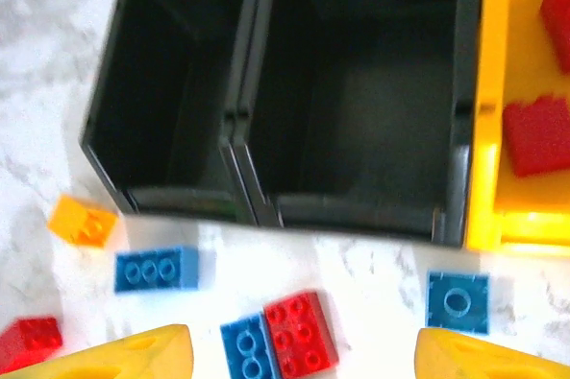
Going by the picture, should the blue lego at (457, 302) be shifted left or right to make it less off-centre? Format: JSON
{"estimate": "left"}
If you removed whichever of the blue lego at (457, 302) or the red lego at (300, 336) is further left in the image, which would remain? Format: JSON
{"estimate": "the blue lego"}
